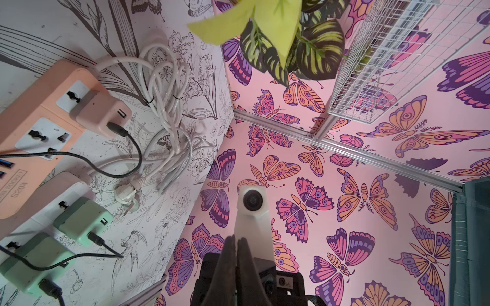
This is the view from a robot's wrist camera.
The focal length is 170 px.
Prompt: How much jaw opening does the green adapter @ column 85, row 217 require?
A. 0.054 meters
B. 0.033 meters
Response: A.

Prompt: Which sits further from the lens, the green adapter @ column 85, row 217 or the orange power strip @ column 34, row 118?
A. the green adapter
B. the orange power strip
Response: A.

